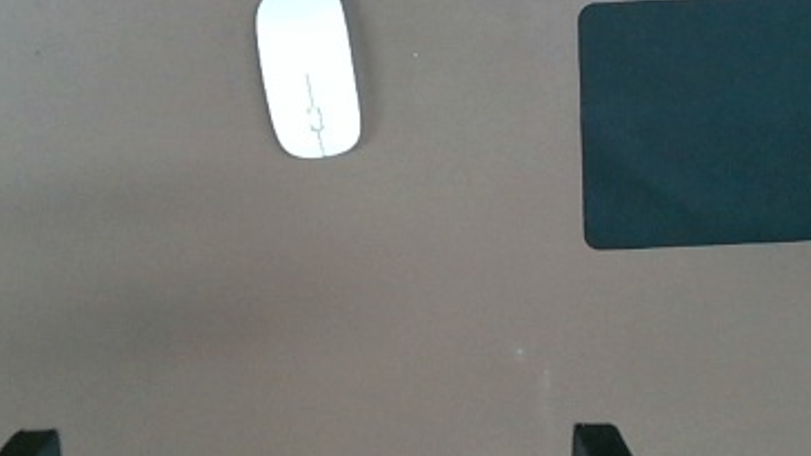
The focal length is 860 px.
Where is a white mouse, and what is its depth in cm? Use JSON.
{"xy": [303, 34], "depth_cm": 55.4}
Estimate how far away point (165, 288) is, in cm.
58.7
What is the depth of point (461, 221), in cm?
57.2
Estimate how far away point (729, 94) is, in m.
0.553
